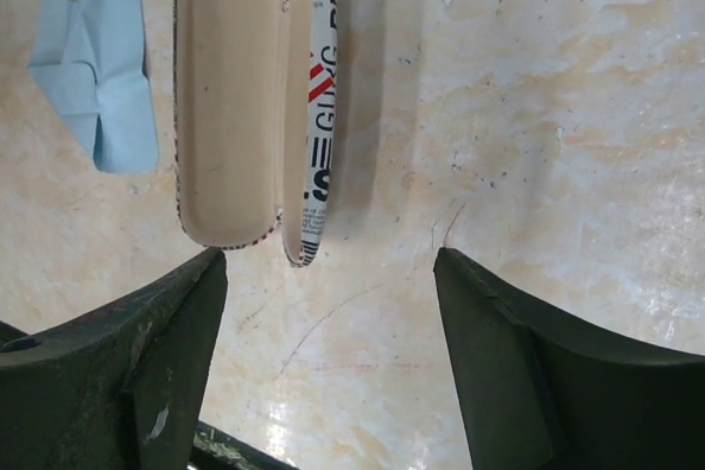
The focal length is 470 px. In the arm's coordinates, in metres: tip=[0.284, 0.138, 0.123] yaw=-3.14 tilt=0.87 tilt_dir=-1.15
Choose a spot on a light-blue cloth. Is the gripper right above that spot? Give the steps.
Light-blue cloth: at (88, 58)
Spot straight below the gripper: (426, 213)
Error right in the image ≈ -0.253 m
Error up in the image ≈ 0.098 m
Image right, in the arm's axes = (cos(yaw), sin(yaw)) = (cos(-3.14), sin(-3.14)) = (-1.000, -0.002)
Image up, in the arm's axes = (-sin(yaw), cos(yaw)) = (0.002, -1.000)
Move = error right * image right + error up * image up = -0.253 * (-1.000, -0.002) + 0.098 * (0.002, -1.000) = (0.253, -0.097) m
Target = tip + move = (0.284, 0.138) + (0.253, -0.097) = (0.537, 0.041) m
Length of the move = sqrt(0.253^2 + (-0.097)^2) = 0.271 m
Lined up (within 0.02 m)? 0.271 >= 0.02, so no
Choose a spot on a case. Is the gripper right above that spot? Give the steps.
Case: at (254, 40)
Spot straight below the gripper: (426, 213)
Error right in the image ≈ -0.102 m
Error up in the image ≈ 0.096 m
Image right, in the arm's axes = (cos(yaw), sin(yaw)) = (cos(-3.14), sin(-3.14)) = (-1.000, -0.002)
Image up, in the arm's axes = (-sin(yaw), cos(yaw)) = (0.002, -1.000)
Move = error right * image right + error up * image up = -0.102 * (-1.000, -0.002) + 0.096 * (0.002, -1.000) = (0.102, -0.096) m
Target = tip + move = (0.284, 0.138) + (0.102, -0.096) = (0.386, 0.042) m
Length of the move = sqrt(0.102^2 + (-0.096)^2) = 0.140 m
Lined up (within 0.02 m)? 0.140 >= 0.02, so no
